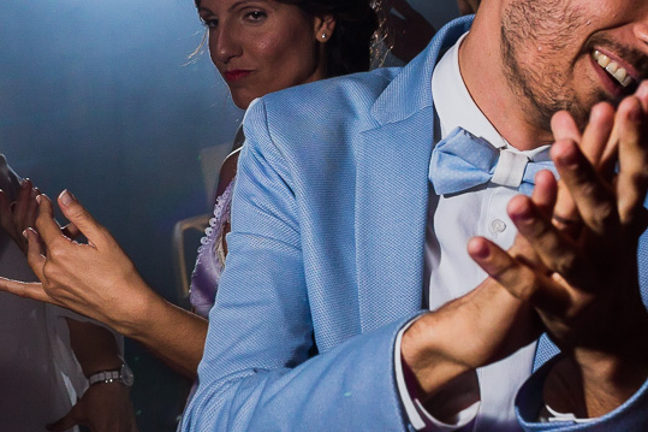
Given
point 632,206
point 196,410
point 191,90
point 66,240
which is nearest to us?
point 632,206

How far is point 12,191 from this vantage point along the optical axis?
7.63ft

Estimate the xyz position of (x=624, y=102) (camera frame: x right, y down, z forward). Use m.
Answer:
(0.20, -0.08, 0.66)

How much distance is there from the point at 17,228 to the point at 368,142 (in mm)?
679

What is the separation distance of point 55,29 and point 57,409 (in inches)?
159

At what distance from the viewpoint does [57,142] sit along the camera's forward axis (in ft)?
19.1

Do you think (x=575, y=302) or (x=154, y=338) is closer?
(x=575, y=302)

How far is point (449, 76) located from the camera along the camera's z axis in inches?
41.4

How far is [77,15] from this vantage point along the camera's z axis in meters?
5.79

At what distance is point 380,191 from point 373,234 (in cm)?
4

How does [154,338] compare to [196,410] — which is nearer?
[196,410]

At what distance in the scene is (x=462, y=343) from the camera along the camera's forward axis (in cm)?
69

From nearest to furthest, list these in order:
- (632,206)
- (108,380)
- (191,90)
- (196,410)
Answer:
(632,206)
(196,410)
(108,380)
(191,90)

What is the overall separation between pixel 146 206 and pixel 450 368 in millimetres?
5286

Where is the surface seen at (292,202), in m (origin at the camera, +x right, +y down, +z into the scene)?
(-0.03, -0.01, 0.94)

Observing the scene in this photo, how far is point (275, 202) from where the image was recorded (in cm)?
95

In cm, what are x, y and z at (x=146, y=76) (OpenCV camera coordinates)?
(-112, -87, 598)

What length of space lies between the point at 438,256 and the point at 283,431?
31cm

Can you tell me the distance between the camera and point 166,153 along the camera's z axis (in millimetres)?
5955

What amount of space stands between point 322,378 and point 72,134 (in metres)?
5.36

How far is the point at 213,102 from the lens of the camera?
6.10 m

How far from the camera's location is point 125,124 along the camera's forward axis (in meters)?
5.93
